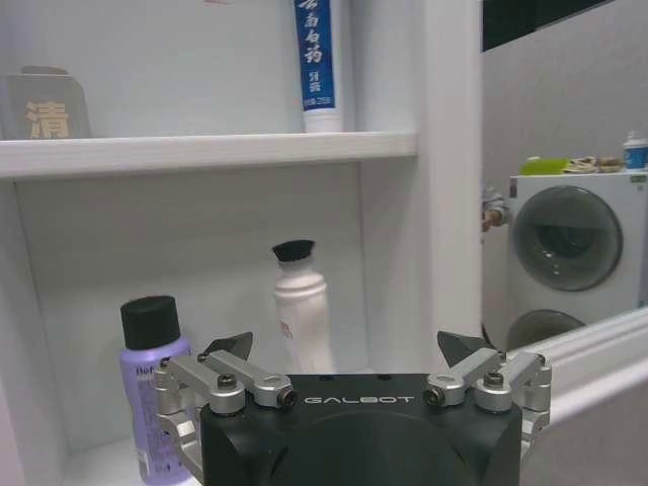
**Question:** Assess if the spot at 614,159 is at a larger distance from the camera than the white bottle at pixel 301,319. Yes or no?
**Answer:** yes

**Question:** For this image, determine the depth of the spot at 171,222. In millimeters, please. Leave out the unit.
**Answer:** 318

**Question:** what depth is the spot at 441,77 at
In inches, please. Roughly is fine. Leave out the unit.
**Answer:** 11

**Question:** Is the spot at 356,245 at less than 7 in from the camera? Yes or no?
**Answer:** no

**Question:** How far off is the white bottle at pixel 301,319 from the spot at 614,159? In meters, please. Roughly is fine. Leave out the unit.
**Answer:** 1.76

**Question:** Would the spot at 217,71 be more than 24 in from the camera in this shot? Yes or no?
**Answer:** no

